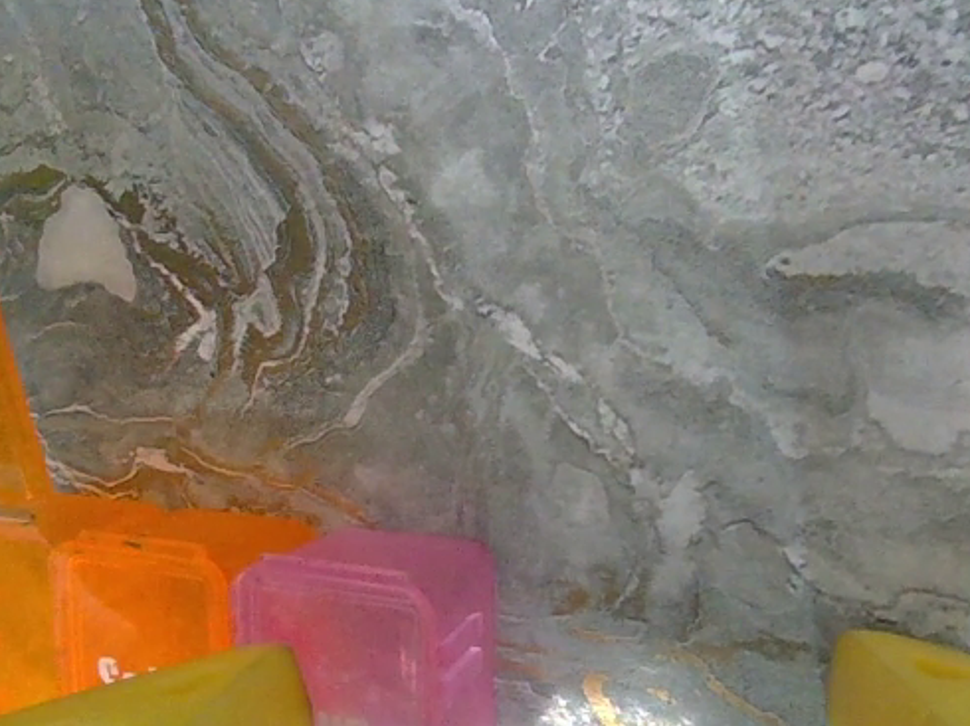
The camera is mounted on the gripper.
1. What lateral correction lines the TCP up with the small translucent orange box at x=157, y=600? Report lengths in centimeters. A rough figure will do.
5 cm left.
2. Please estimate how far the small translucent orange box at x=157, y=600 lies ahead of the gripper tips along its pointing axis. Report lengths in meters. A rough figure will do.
Roughly 0.01 m.
